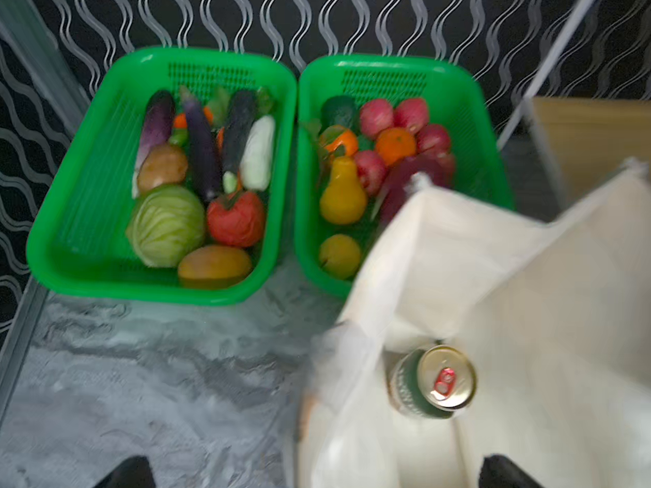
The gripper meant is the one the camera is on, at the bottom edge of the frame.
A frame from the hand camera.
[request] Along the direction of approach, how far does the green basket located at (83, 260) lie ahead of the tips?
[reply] 33.0cm
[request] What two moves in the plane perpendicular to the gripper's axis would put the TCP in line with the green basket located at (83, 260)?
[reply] 28.0cm left, 8.1cm down
